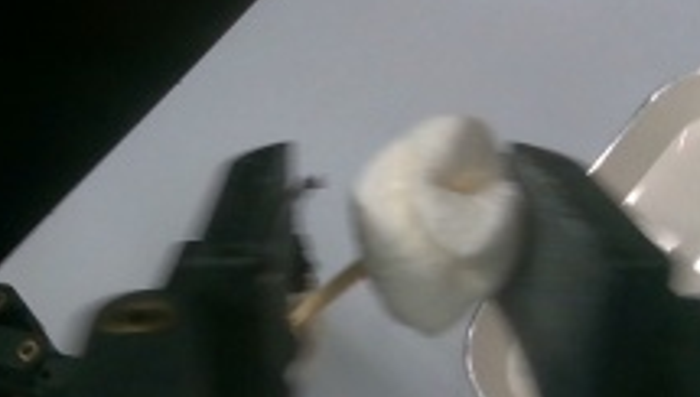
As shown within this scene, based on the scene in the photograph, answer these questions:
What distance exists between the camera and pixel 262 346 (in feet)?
0.25

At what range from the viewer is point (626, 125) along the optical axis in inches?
10.05

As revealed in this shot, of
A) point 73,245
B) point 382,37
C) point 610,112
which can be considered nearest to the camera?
point 610,112

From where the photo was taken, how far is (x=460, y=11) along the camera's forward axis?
0.38 meters

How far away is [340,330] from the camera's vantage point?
296mm

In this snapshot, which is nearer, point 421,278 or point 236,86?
point 421,278

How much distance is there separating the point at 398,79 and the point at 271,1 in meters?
0.17

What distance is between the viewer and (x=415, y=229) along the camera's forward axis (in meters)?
0.09

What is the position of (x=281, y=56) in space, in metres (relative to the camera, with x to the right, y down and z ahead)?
(-0.043, -0.090, 0.443)

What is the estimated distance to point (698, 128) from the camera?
259 millimetres

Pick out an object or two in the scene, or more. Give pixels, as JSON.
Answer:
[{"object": "top marshmallow", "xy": [437, 219]}]

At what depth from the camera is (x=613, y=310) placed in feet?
0.25

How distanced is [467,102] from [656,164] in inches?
3.86

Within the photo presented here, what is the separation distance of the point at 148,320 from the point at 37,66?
924 mm

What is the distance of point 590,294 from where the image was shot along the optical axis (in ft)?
0.26

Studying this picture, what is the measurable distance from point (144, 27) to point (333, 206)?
68.4 cm

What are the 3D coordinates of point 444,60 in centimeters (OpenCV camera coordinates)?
(4.8, -7.1, 35.8)

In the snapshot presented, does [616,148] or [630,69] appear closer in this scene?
[616,148]
